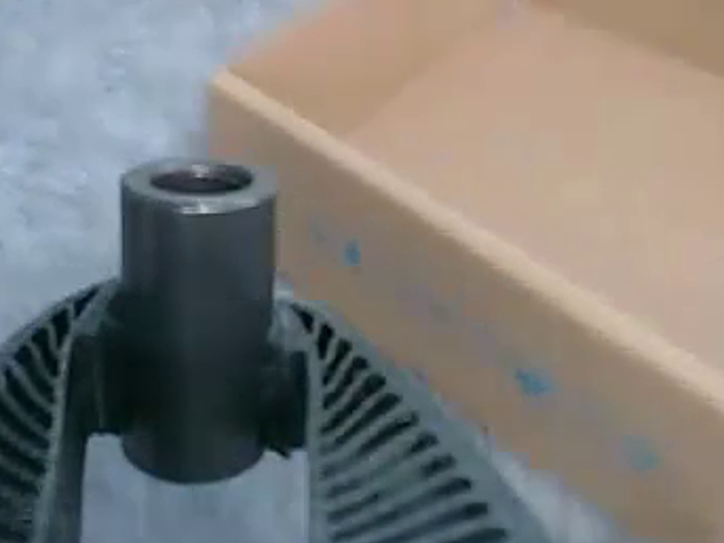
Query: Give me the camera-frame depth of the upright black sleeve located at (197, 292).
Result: It's roughly 10.5 centimetres from the lens.
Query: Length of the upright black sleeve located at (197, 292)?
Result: It's about 3.8 centimetres long.
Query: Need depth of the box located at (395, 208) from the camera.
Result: Depth: 19.2 centimetres.
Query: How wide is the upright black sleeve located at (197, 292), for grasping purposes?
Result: Roughly 1.7 centimetres.
